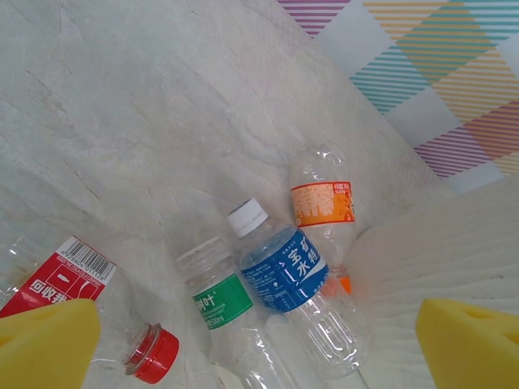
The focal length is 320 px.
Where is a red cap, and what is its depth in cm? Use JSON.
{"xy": [163, 354], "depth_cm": 18.8}
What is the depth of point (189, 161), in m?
0.294
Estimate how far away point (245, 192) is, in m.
0.319
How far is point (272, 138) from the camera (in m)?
0.365
